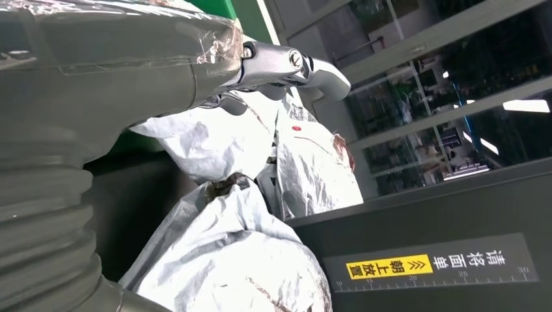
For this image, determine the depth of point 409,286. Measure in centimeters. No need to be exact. I'd say 32 cm.
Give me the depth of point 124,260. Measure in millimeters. That's 246 mm.
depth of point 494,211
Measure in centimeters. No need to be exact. I'd estimate 27 cm.
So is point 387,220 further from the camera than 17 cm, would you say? Yes.
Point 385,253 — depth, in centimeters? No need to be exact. 32 cm, roughly.
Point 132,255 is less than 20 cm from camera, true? No.
